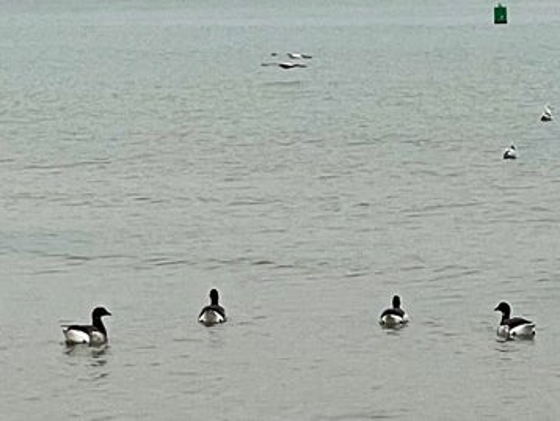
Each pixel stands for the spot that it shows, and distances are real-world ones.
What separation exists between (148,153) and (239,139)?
4888 mm

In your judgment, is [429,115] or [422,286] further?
[429,115]

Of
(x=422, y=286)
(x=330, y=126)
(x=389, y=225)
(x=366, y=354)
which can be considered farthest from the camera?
(x=330, y=126)

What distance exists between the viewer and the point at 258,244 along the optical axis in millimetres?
36669

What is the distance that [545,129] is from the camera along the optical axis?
61374 millimetres

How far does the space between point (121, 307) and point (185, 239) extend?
23.3 feet

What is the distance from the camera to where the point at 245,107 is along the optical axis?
73847 millimetres

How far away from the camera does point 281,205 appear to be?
140 ft

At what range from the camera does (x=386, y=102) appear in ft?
249

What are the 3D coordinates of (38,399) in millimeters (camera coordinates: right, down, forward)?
(-2677, 2095, 24491)

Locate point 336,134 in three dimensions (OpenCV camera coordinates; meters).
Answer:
(1.57, -2.11, 61.17)

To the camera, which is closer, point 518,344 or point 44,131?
point 518,344

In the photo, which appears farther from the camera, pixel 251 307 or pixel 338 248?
pixel 338 248

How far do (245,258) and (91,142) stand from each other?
24888 mm

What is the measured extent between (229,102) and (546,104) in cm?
1139

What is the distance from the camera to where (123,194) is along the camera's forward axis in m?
45.3

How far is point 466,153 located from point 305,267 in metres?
20.7

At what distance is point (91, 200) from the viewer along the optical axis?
44.0 metres

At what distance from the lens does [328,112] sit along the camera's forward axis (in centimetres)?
7080

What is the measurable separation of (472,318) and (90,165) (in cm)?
2385

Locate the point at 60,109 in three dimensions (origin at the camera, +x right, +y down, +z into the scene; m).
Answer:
(-7.47, -3.44, 75.15)

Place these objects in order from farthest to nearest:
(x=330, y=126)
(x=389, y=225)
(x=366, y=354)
(x=330, y=126)
(x=389, y=225)
(x=366, y=354)
